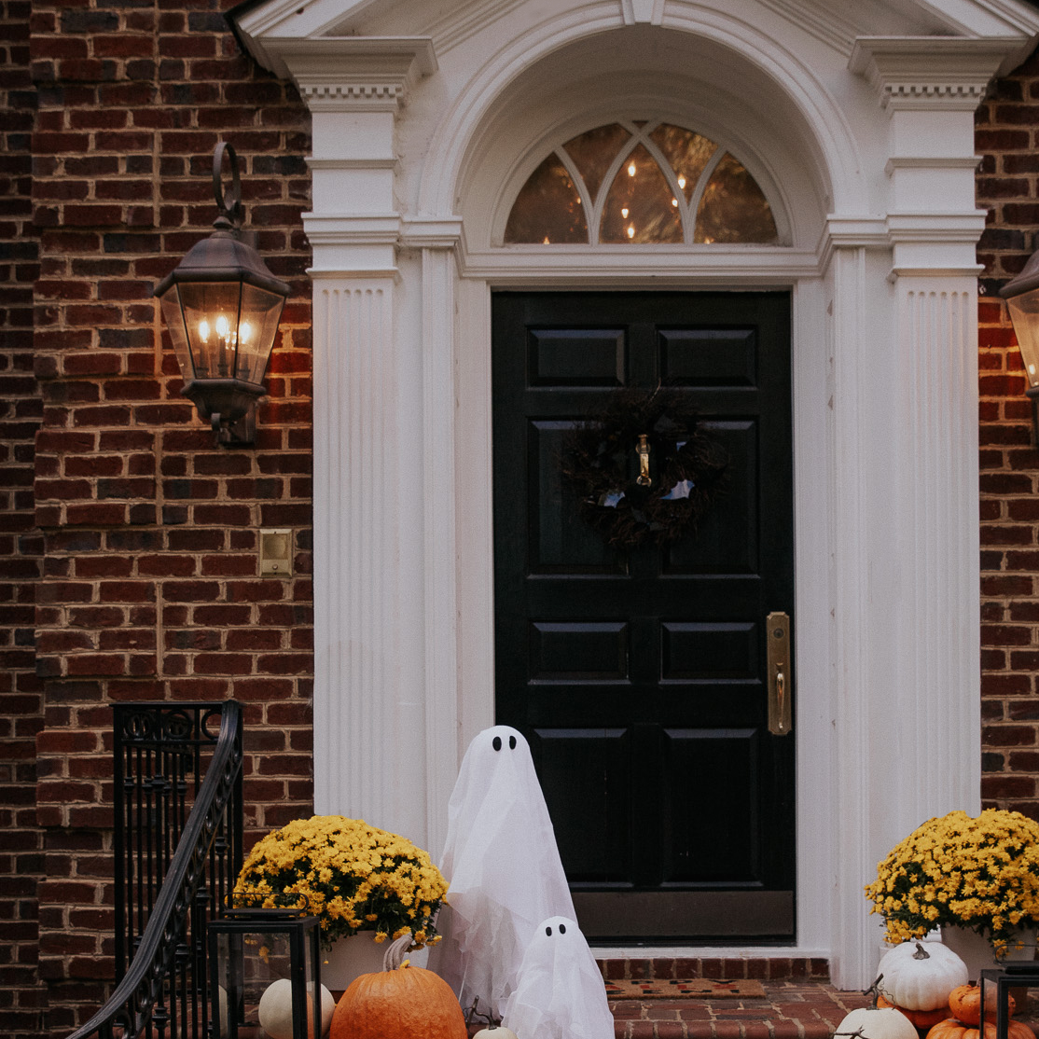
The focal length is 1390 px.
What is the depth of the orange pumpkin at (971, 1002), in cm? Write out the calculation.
Edge pixels: (948, 1004), (1015, 1004)
Actual size ≈ 19.0 cm
Size in pixels = 1015 - 948 = 67 px
Distance = focal length * actual size / size in pixels = 1390 * 19.0 / 67 = 394.2 cm
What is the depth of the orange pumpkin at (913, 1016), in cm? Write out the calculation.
Edge pixels: (876, 1006), (951, 1015)
Actual size ≈ 22.2 cm
Size in pixels = sqrt((951 - 876)^2 + (1015 - 1006)^2) = 76 px
Distance = focal length * actual size / size in pixels = 1390 * 22.2 / 76 = 406.0 cm
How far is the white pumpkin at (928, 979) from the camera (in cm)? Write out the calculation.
Edge pixels: (879, 973), (968, 973)
Actual size ≈ 26.0 cm
Size in pixels = 968 - 879 = 89 px
Distance = focal length * actual size / size in pixels = 1390 * 26.0 / 89 = 406.1 cm
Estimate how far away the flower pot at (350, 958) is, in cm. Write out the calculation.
Edge pixels: (321, 981), (388, 943)
Actual size ≈ 23.2 cm
Size in pixels = sqrt((388 - 321)^2 + (981 - 943)^2) = 77 px
Distance = focal length * actual size / size in pixels = 1390 * 23.2 / 77 = 418.8 cm
